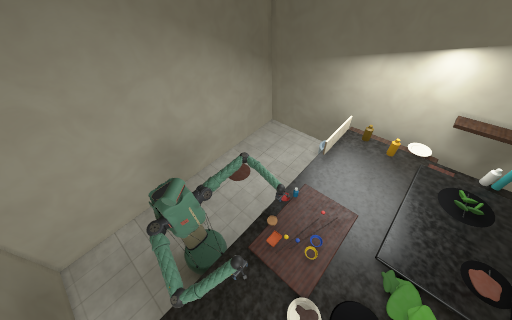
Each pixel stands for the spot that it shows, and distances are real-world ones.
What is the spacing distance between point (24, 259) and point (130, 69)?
2438mm

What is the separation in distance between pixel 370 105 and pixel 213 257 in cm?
309.0

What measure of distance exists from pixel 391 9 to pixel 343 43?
0.623 m

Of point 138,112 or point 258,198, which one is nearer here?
point 138,112

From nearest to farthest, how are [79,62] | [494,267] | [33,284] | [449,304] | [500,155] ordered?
[449,304] → [494,267] → [79,62] → [33,284] → [500,155]

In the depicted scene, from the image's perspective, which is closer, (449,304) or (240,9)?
(449,304)

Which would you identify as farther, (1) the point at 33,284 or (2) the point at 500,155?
(2) the point at 500,155

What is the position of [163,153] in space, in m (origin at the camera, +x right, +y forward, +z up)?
(-1.378, 2.974, 0.097)

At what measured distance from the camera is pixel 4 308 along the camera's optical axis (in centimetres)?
165.2

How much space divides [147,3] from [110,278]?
322.2 centimetres

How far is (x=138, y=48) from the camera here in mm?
2152

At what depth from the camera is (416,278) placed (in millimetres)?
1554

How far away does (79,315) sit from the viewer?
227.7cm

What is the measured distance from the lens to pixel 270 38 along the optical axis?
3.529m

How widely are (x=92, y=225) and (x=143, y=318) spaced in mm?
1362

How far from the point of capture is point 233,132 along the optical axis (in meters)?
3.938

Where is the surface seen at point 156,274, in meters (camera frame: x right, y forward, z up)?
(-1.260, 2.528, -1.450)

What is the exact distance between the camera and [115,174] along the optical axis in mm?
2584

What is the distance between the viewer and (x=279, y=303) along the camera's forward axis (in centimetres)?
153.4

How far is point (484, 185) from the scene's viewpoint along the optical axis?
2.139 metres

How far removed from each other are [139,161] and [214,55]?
1.828m

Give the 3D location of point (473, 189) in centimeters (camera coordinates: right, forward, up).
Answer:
(225.4, 206.8, -30.6)

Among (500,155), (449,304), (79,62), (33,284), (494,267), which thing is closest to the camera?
(449,304)
